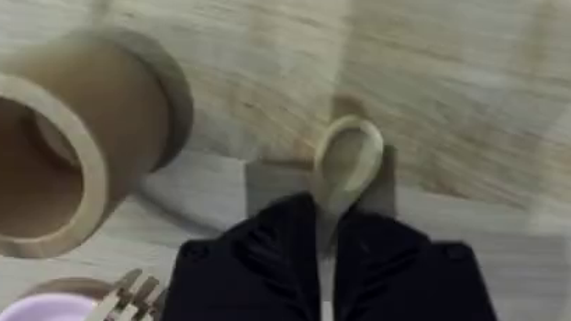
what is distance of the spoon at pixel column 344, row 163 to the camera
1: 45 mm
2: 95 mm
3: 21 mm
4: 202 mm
4
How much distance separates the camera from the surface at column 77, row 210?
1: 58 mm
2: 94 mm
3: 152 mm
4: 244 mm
3
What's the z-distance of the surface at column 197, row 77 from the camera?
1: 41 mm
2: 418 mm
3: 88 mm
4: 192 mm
4
